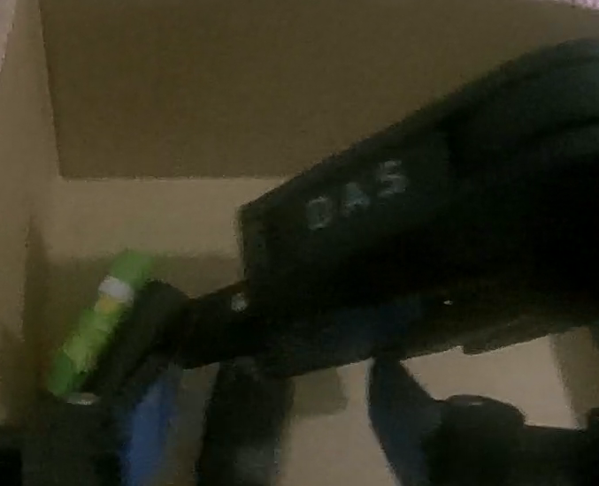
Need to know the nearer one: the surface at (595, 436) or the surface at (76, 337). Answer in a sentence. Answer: In the depth comparison of the surface at (595, 436) and the surface at (76, 337), the closer one is the surface at (595, 436).
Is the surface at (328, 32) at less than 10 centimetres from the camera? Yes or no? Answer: no
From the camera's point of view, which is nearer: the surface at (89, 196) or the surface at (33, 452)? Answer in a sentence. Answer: Of the surface at (89, 196) and the surface at (33, 452), the camera is closer to the surface at (33, 452).
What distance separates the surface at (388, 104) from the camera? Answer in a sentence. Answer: Looking through the camera, the surface at (388, 104) is about 28.5 centimetres away.
